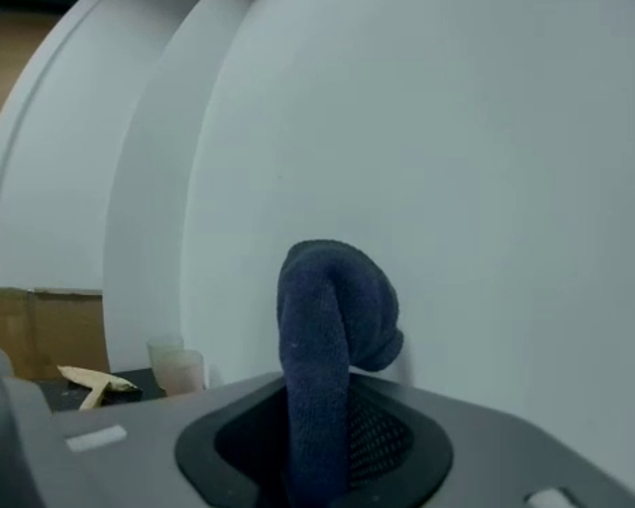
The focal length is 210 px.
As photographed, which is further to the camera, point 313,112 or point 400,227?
point 313,112

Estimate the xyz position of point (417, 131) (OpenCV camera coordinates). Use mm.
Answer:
(76, -96, 140)

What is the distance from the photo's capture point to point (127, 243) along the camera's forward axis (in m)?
0.39

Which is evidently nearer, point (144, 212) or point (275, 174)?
point (275, 174)

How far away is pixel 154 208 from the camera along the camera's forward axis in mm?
443

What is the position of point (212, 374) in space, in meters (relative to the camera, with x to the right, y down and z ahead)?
(-0.208, 0.234, 0.338)

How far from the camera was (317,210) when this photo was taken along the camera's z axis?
19.9 cm

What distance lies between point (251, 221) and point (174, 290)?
37.8cm

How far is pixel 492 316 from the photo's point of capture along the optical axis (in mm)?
99

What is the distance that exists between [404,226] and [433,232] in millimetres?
21

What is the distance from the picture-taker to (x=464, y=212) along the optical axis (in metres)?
0.12

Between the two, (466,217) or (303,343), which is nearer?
(303,343)

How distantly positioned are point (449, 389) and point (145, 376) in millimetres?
552

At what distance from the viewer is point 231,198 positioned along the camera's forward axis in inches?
12.62

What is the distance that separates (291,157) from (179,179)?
1.427 ft

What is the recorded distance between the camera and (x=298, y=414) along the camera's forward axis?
0.259ft

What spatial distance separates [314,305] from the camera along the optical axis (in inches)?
3.76

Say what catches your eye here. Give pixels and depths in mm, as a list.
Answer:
- wall (493, 202): 105 mm
